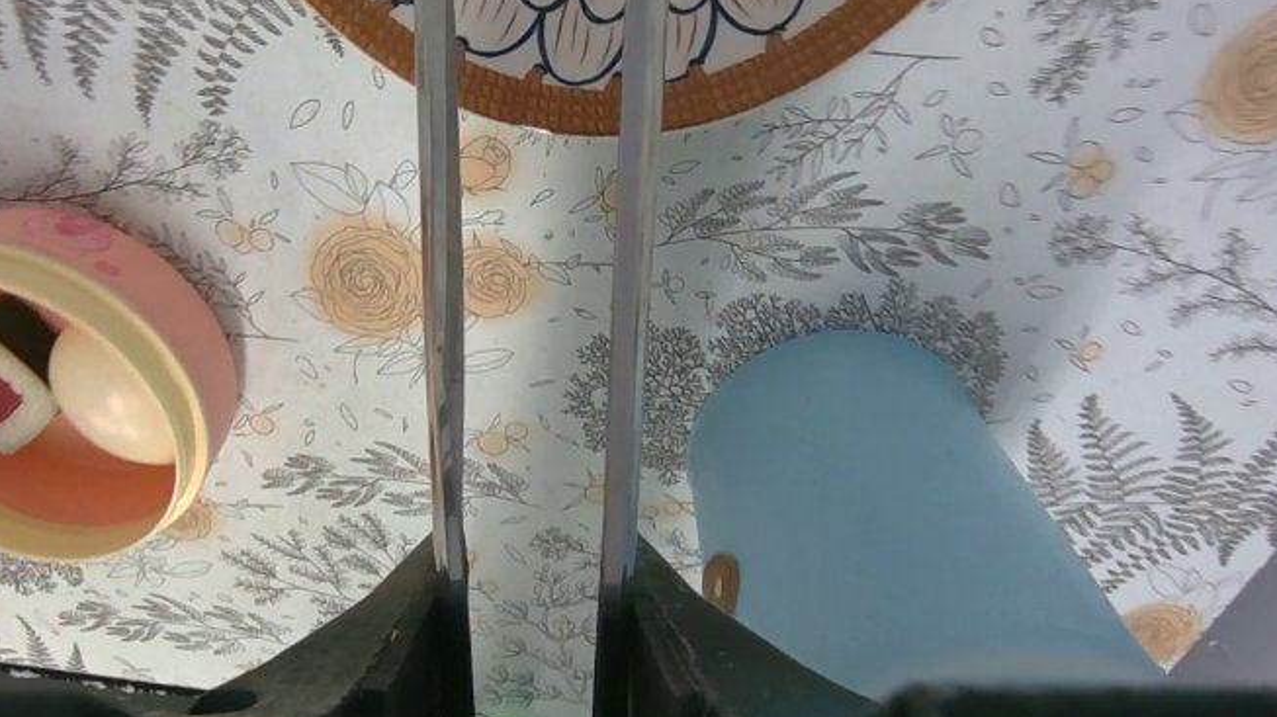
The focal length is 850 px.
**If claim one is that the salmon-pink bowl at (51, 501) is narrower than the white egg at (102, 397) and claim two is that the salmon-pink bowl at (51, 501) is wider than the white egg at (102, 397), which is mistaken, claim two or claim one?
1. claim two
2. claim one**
2.

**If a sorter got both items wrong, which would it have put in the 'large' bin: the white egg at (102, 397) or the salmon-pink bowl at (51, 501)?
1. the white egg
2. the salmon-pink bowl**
1.

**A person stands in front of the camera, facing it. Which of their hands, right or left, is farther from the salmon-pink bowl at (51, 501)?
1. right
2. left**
2.

